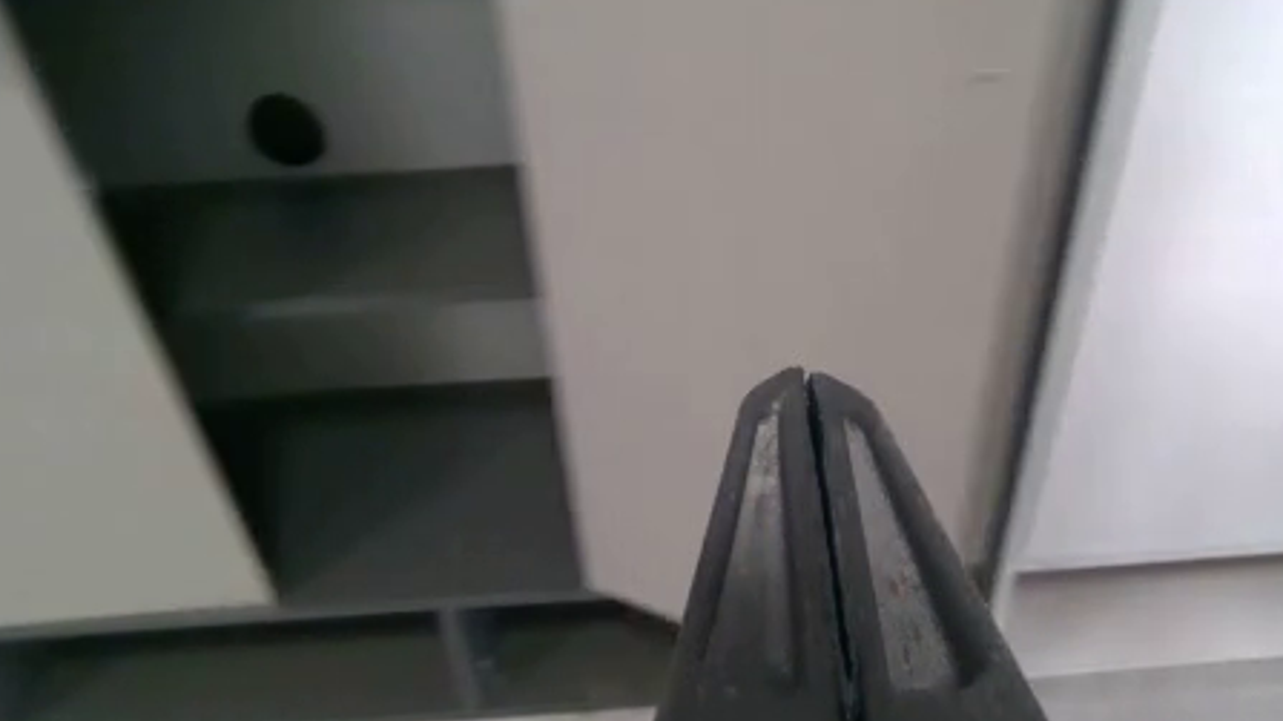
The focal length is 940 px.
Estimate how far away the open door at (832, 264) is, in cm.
39.5
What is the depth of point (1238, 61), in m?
0.354
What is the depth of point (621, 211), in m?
0.375
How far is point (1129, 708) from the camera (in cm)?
59.0
